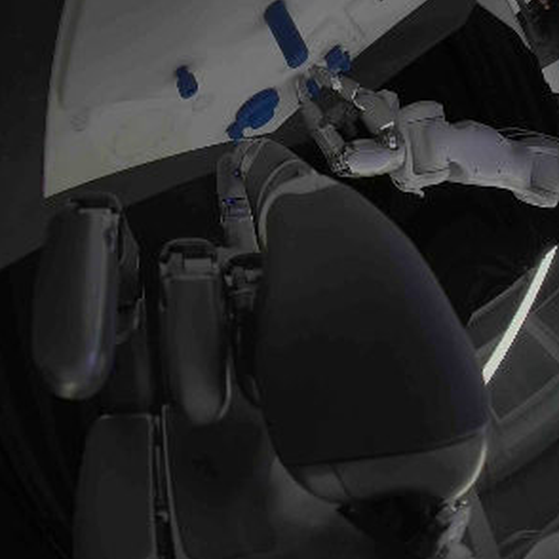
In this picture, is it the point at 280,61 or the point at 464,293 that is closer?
the point at 280,61

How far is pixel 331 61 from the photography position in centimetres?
24.6

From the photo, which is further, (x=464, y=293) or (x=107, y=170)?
(x=464, y=293)

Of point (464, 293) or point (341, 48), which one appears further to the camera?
point (464, 293)

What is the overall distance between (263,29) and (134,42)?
96 mm

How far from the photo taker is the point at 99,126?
0.145 metres

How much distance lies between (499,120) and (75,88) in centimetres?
161.9

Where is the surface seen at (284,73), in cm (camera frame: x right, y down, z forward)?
(0.4, -18.3, 24.6)

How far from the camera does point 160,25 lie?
0.309ft

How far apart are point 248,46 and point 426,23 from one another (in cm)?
42.5

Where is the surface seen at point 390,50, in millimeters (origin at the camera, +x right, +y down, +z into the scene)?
(212, -340, 371)

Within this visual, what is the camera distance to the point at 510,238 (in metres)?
1.053

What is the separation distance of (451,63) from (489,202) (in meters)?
0.606

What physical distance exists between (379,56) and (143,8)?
0.444 meters

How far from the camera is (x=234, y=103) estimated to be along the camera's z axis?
24.6 cm

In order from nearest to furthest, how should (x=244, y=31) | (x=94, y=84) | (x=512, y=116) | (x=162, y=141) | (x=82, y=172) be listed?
(x=94, y=84) < (x=244, y=31) < (x=82, y=172) < (x=162, y=141) < (x=512, y=116)

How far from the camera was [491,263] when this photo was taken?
1.082 metres

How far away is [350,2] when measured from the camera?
6.89 inches

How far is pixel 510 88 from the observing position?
0.874 meters

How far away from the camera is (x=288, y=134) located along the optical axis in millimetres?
520

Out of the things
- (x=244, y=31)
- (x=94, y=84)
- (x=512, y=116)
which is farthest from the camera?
(x=512, y=116)

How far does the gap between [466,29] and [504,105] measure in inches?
15.52

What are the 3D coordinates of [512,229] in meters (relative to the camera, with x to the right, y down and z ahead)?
(1.275, -0.161, 1.039)
